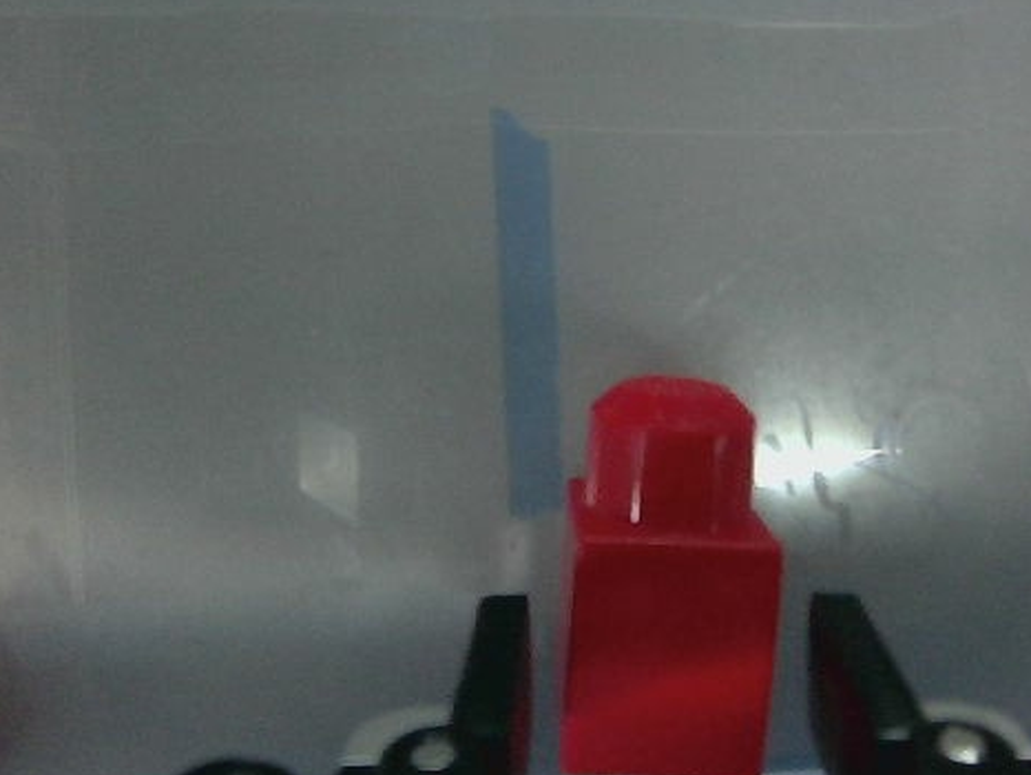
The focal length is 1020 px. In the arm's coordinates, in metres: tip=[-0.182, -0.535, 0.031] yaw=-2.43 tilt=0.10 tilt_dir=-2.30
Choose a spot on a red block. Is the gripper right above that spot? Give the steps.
Red block: pixel (675, 561)
Where the gripper would land: (679, 644)
Error right in the picture ~ -0.003 m
Error up in the picture ~ 0.015 m
Picture right, in the arm's axes = (cos(yaw), sin(yaw)) = (cos(-2.43), sin(-2.43)) = (-0.757, -0.653)
Picture up, in the arm's axes = (-sin(yaw), cos(yaw)) = (0.653, -0.757)
Move = error right * picture right + error up * picture up = -0.003 * (-0.757, -0.653) + 0.015 * (0.653, -0.757) = (0.012, -0.009) m
Target = tip + move = (-0.182, -0.535) + (0.012, -0.009) = (-0.170, -0.544) m
Distance to move = sqrt(0.012**2 + (-0.009)**2) = 0.015 m
Lined up (within 0.02 m)? 0.015 < 0.02, so yes
